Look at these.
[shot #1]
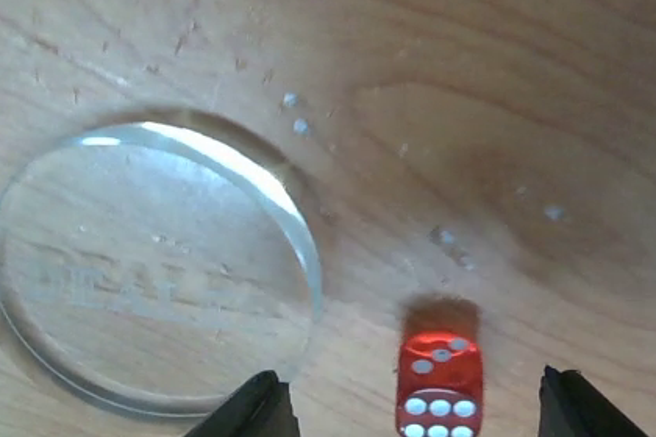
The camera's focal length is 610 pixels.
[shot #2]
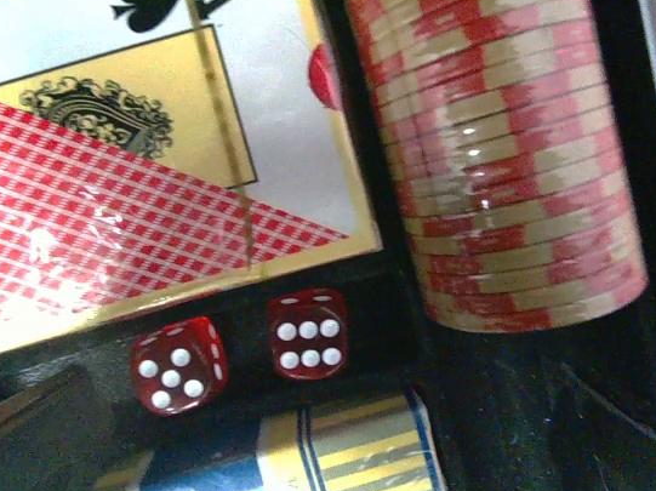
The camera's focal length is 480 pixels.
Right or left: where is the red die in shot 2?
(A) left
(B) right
A

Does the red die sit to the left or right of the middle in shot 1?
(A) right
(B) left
A

